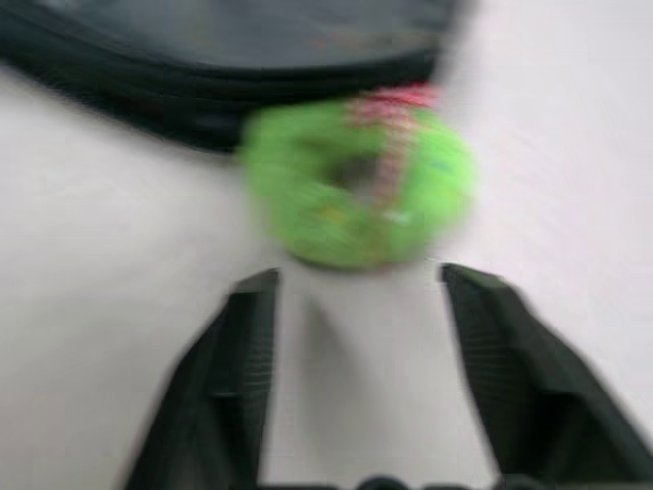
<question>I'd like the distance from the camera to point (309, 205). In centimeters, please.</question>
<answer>13.1 cm</answer>
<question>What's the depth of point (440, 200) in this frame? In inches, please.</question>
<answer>5.3 in</answer>
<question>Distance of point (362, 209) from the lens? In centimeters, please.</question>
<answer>13.1 cm</answer>
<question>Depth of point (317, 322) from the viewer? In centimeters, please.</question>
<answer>12.7 cm</answer>
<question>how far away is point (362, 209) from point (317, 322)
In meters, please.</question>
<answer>0.039 m</answer>
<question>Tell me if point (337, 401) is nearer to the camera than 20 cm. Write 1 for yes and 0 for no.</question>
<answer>1</answer>
